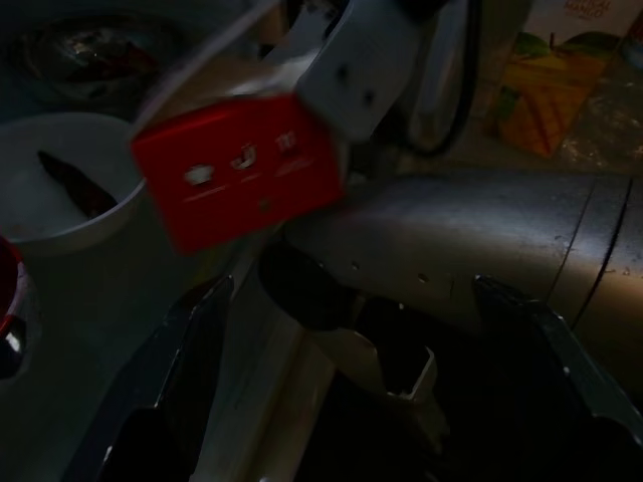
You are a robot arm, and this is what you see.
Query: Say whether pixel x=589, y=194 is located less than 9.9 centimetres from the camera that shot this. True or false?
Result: False
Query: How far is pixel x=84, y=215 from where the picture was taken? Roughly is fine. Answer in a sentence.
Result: The camera is 35 centimetres from pixel x=84, y=215.
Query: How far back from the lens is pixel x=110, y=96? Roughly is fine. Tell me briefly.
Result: 42 centimetres from the camera.
